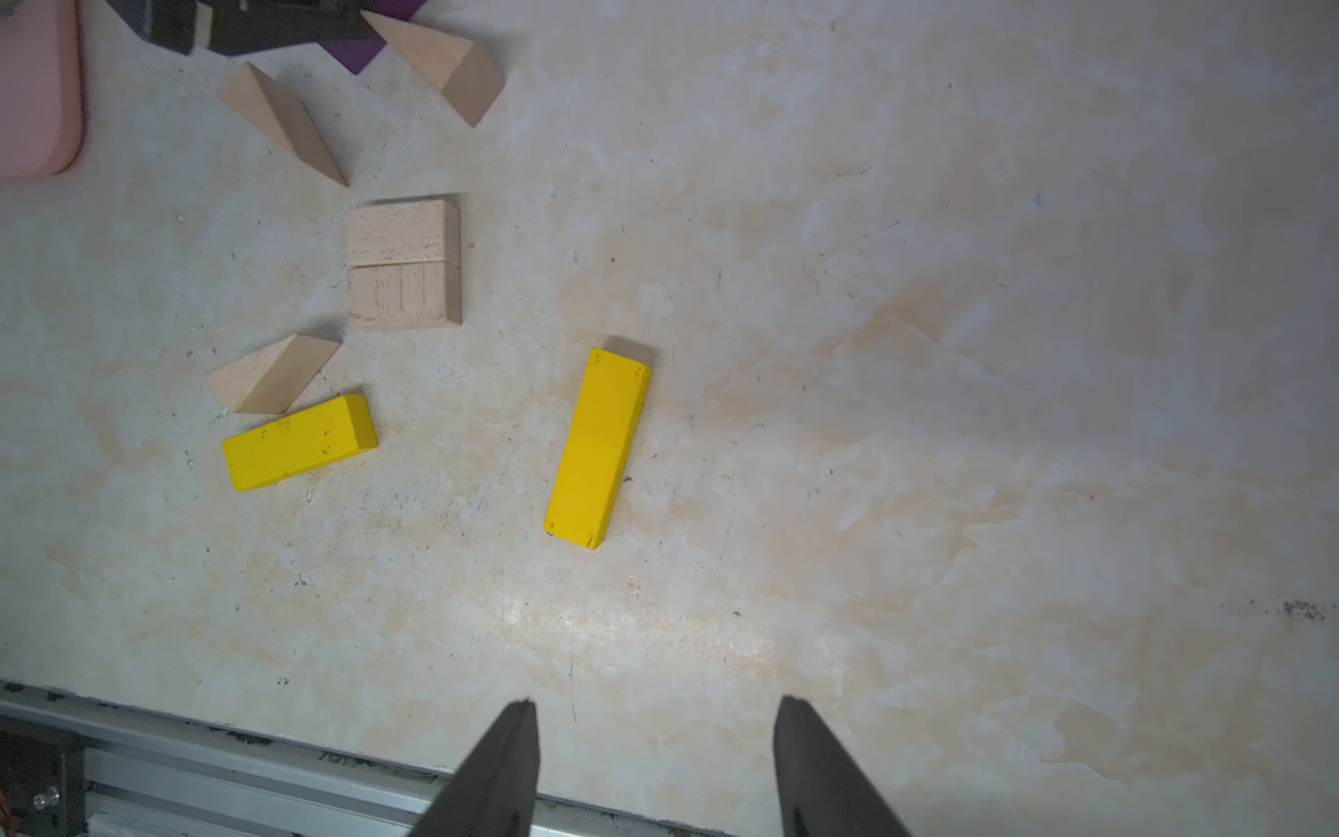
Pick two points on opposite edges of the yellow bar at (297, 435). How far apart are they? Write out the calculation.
True size ≈ 3.1 cm
Edge pixels: (290, 414), (309, 470)
Size in the image = √((309 - 290)² + (470 - 414)²) = 59 px
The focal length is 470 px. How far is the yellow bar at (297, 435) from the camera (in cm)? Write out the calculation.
Depth = focal length × true size / size in the image = 470 × 3.1 / 59 = 24.7 cm
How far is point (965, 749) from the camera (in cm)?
21.7
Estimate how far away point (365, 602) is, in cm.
27.6
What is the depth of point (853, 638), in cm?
22.4
